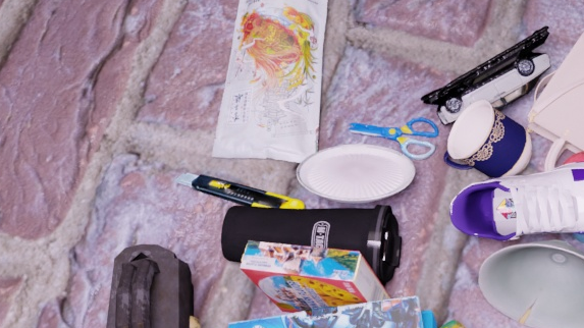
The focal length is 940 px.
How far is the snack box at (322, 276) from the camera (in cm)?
112.2
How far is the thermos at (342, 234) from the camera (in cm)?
119.1
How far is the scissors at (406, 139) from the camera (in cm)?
130.4
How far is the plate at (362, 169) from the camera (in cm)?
123.4
